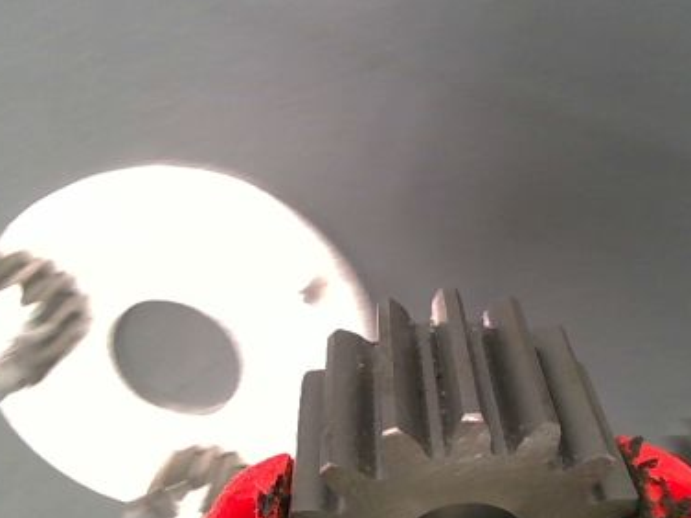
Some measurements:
Q1. Tell me: the smaller gear near (x=458, y=482) or the plate near (x=92, y=412), which is nearer the camera?
A1. The smaller gear

Q2. What is the depth value of pixel (x=645, y=81), in meters?
A2. 0.208m

Q3. How far is the smaller gear near (x=458, y=482) to the plate near (x=92, y=412), in meters?
A3. 0.214m

Q4. Tell me: pixel (x=219, y=430) or pixel (x=63, y=120), which is nearer the camera?
A4. Pixel (x=63, y=120)

